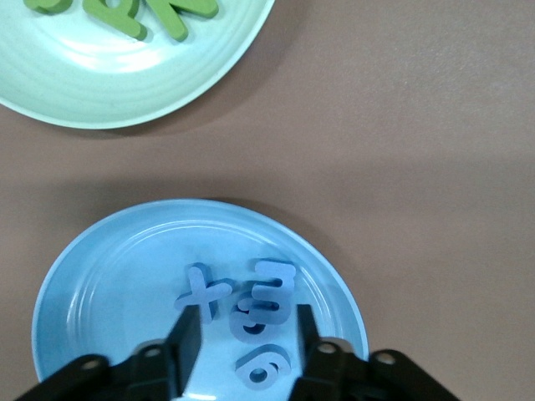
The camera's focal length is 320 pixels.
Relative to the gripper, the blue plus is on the left.
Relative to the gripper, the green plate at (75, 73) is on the left.
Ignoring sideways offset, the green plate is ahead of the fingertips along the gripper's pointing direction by 0.03 m.
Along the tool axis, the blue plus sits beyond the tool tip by 0.03 m.
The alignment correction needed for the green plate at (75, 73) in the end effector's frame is 0.10 m left and 0.13 m up.
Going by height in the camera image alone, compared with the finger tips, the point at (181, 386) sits lower.
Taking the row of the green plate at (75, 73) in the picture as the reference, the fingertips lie below it.
